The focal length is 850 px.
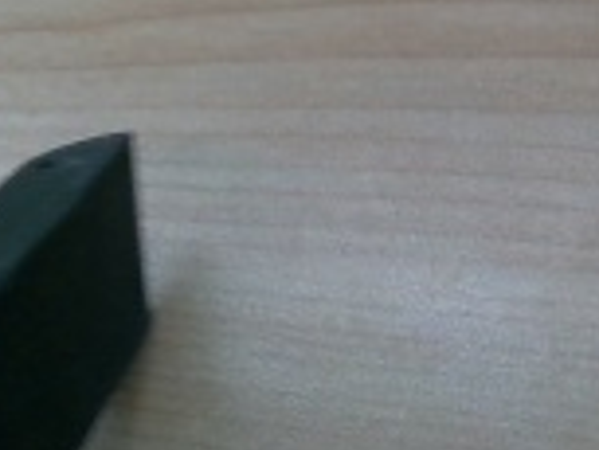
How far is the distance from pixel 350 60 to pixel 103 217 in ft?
0.167

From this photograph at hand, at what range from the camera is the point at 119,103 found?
122 millimetres

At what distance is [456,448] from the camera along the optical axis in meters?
0.099

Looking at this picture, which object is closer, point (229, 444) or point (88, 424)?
point (88, 424)

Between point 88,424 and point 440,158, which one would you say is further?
point 440,158

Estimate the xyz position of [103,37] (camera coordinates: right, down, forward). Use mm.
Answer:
(-29, -28, 127)

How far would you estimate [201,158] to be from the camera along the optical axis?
0.118 metres

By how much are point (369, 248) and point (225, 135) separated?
0.086 feet

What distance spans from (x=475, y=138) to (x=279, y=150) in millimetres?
27

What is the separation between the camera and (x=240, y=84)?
0.398ft

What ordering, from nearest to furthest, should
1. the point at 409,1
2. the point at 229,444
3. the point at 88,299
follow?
the point at 88,299 → the point at 229,444 → the point at 409,1

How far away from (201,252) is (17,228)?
3.9 cm

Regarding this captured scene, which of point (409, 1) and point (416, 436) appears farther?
point (409, 1)

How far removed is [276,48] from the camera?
4.85 inches

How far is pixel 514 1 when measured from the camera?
12.2 cm

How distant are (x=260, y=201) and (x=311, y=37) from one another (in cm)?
2.7

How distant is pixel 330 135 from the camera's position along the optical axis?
117 millimetres

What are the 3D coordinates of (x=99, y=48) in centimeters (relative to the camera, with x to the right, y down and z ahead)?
(-2.9, -2.6, 12.7)

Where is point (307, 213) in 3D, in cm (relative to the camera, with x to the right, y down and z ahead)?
(0.1, -0.2, 11.3)

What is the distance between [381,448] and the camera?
0.100m

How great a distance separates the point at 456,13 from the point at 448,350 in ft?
0.165

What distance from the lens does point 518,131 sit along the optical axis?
114 mm

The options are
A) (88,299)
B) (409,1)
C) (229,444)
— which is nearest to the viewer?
(88,299)
